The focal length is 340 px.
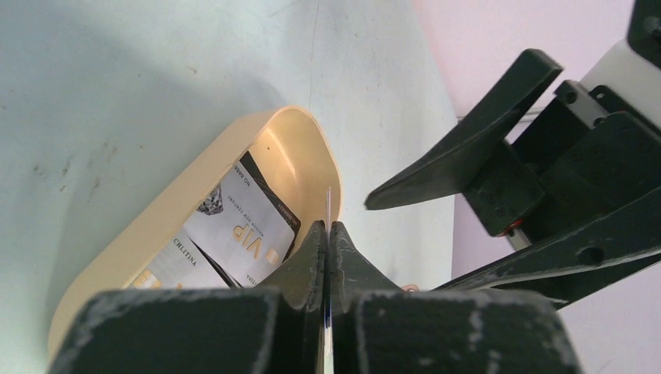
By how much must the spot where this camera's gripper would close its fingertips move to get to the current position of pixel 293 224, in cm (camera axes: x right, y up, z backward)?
(-2.7, -0.8, -9.3)

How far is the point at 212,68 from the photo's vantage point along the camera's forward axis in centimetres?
21.2

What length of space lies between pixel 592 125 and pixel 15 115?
0.256m

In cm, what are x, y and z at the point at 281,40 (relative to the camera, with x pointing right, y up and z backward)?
(-4.2, 12.0, -27.0)

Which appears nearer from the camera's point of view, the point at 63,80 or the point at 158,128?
the point at 63,80

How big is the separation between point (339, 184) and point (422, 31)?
0.504 metres

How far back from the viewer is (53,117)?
0.458ft

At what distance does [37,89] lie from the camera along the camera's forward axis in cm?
13.5

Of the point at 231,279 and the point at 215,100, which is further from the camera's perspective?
the point at 215,100

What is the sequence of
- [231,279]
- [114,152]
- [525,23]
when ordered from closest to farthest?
[114,152] → [231,279] → [525,23]

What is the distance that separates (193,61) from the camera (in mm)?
200

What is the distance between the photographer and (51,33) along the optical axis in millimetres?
140

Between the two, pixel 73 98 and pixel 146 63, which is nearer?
pixel 73 98

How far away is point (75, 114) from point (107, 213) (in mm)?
47

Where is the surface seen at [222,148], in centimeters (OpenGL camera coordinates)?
(-6.1, 2.2, -18.6)

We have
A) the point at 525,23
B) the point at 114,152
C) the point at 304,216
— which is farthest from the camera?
the point at 525,23

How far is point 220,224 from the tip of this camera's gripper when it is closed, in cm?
7.0

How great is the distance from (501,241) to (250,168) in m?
0.799

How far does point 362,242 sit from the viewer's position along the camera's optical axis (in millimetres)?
389

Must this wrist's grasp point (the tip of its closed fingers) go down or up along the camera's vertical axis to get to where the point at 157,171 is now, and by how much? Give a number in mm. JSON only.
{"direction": "up", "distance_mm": 27}

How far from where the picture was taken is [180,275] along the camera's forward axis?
160mm

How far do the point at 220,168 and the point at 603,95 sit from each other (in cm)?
19.5

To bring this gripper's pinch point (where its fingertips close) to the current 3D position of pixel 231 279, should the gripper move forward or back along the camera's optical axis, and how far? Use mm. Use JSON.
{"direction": "forward", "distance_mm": 42}

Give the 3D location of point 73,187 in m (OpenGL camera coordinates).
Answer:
(-0.114, 0.001, -0.145)

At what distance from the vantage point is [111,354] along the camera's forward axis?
1.17 inches

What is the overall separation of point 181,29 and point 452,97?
775 millimetres

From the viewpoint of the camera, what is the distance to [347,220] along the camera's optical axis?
0.361 meters
